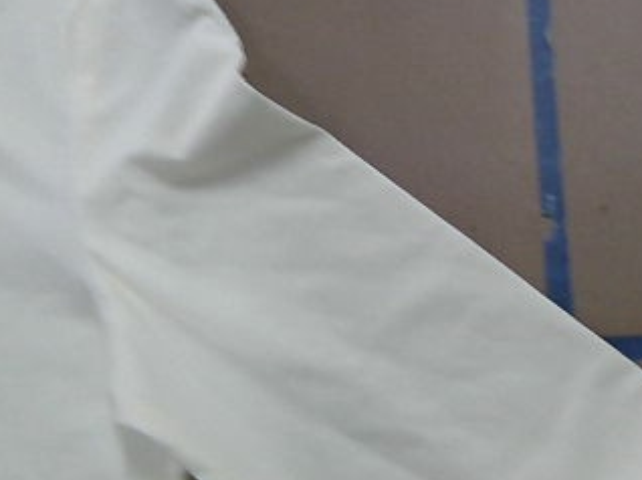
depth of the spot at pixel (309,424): 0.384 metres
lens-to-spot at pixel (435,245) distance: 0.386 metres
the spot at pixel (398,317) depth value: 0.383 metres
